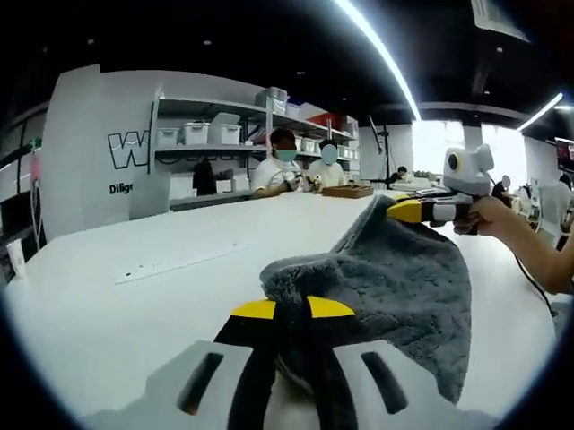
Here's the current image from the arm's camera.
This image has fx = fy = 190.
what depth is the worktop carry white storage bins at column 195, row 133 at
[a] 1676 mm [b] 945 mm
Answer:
a
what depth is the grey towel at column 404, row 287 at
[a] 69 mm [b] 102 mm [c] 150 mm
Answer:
c
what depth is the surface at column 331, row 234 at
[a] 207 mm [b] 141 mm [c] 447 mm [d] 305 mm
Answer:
c
